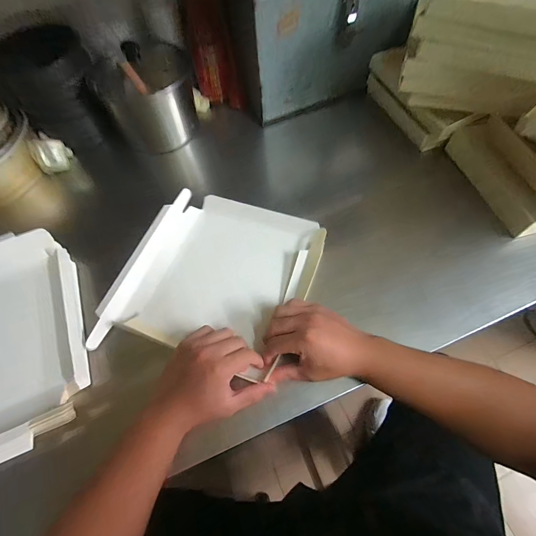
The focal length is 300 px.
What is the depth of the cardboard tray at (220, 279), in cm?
48.5
